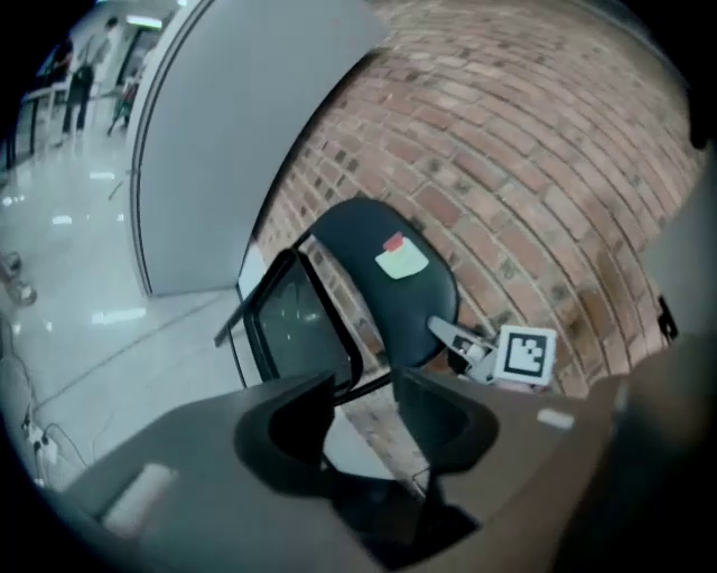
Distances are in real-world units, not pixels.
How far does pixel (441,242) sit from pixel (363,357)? 36.5 cm
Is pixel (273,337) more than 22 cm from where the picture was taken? Yes
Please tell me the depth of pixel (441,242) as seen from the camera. 32.8 cm
